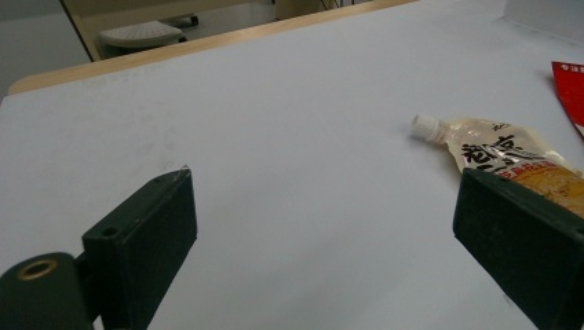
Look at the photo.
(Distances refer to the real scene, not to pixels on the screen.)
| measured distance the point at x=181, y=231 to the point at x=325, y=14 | 21 inches |
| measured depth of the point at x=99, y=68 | 15 inches |
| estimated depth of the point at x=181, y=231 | 3 inches |
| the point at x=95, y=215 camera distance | 8 inches |
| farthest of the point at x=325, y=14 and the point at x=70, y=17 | The point at x=70, y=17 |
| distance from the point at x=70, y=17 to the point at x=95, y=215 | 49 inches |
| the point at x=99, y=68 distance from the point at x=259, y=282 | 15 inches |
